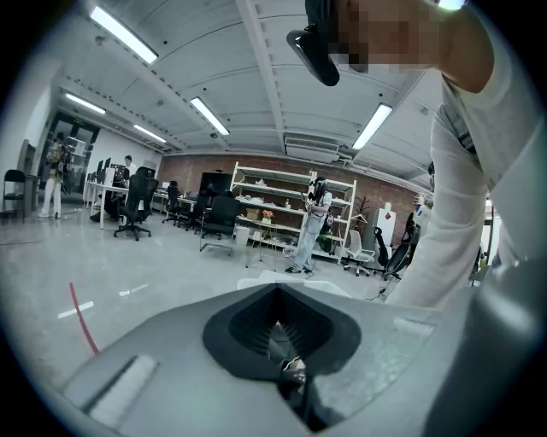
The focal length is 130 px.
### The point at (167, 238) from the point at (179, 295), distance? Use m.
Roughly 1.8 metres.

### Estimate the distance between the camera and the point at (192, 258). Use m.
1.7 metres.

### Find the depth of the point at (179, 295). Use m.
0.9 metres from the camera.

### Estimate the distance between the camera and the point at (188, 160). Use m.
About 4.3 metres from the camera.

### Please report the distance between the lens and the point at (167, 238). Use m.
2.1 metres from the camera.

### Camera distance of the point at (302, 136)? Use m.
Roughly 2.8 metres.

